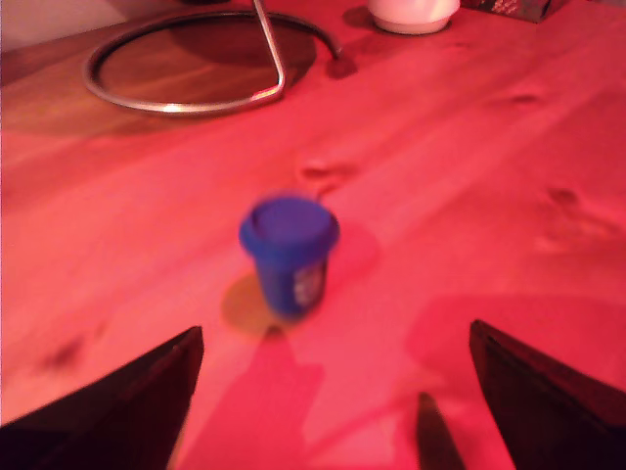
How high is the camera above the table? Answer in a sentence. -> The camera is 14.3 centimetres above the table.
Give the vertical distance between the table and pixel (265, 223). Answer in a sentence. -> Measured up from the table, pixel (265, 223) is at 4.2 centimetres.
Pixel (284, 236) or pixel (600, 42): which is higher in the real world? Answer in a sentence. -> The one that's higher is pixel (284, 236).
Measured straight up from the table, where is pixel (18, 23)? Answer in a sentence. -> Pixel (18, 23) is 1.8 centimetres above the table.
